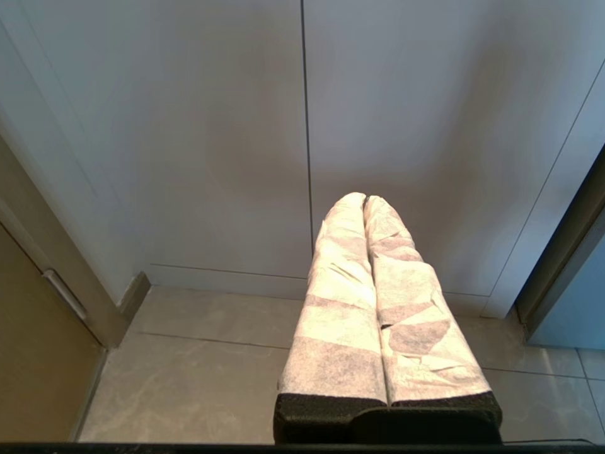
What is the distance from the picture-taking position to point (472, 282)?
3.303 feet

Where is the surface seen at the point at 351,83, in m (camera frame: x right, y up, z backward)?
(0.081, 0.236, -0.676)

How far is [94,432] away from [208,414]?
0.24 metres

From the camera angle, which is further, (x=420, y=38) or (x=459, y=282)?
(x=459, y=282)

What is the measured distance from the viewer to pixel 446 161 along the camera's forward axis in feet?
2.49

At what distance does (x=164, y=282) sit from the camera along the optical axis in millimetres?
1197

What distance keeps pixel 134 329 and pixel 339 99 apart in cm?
82.4

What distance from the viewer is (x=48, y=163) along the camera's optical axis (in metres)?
0.78

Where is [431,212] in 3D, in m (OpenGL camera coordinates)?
(0.273, 0.030, -0.859)

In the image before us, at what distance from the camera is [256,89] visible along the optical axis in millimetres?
708

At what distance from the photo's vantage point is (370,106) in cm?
70.2

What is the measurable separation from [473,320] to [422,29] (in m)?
0.79

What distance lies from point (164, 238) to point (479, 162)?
750 mm

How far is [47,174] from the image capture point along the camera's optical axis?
0.78 meters

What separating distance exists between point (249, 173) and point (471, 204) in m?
0.46

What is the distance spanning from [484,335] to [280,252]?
584 millimetres

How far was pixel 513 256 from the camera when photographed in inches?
36.08

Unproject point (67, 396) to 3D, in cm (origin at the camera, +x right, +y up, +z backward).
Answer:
(-49.3, -35.6, -88.2)

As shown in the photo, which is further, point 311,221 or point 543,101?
point 311,221

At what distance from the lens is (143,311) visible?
1.16 metres

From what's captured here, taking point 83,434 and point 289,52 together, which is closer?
point 289,52
